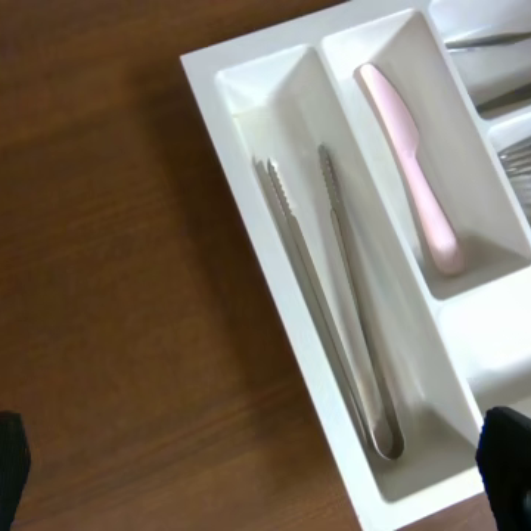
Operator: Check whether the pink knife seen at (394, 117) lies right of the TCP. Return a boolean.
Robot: true
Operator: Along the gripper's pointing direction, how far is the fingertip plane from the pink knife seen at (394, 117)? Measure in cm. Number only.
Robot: 31.4
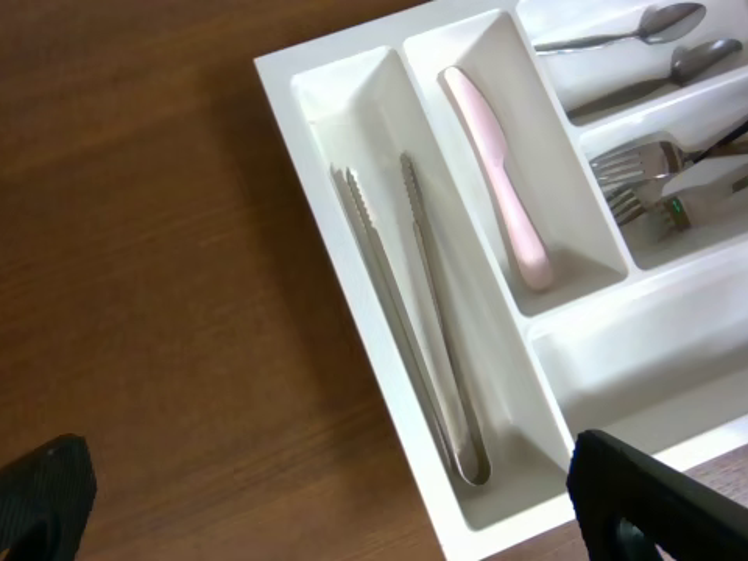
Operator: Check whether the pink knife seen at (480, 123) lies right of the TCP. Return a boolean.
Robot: true
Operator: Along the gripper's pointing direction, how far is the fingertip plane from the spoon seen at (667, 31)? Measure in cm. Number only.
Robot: 36.0
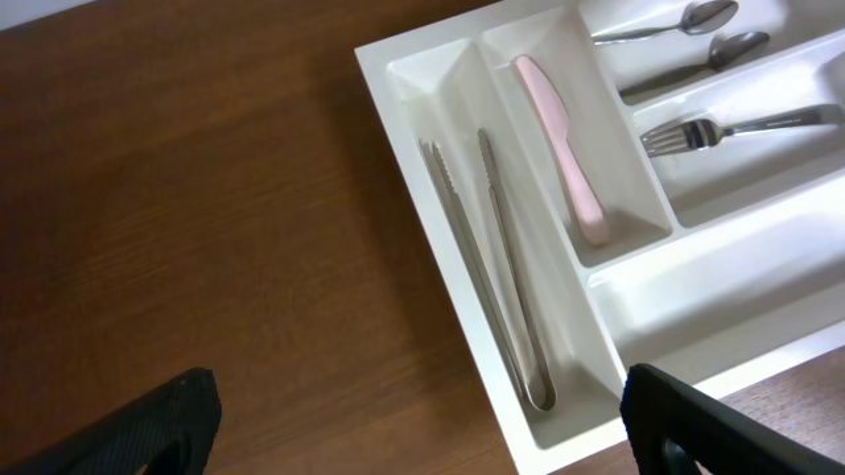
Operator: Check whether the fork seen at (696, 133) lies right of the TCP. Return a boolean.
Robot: true
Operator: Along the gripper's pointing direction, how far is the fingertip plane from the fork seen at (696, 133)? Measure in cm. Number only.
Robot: 29.5
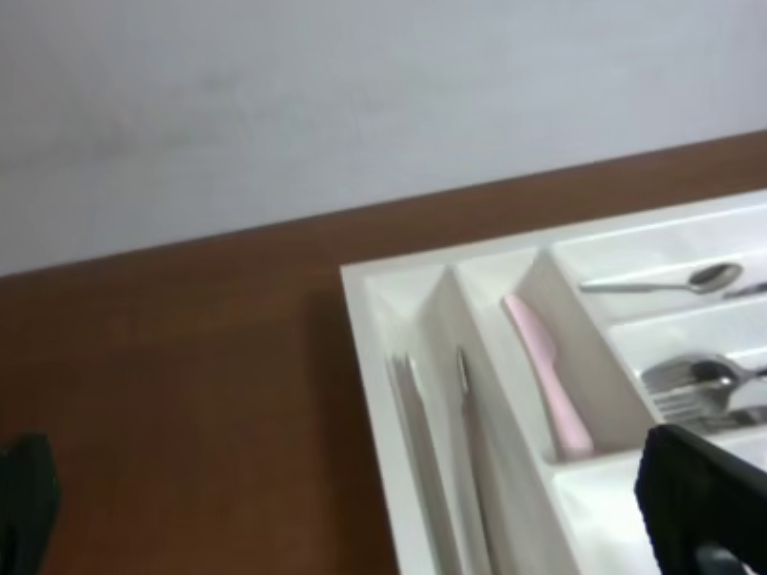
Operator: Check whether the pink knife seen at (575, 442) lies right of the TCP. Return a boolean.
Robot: true
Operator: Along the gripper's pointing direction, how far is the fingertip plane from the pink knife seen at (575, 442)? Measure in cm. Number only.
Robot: 24.7
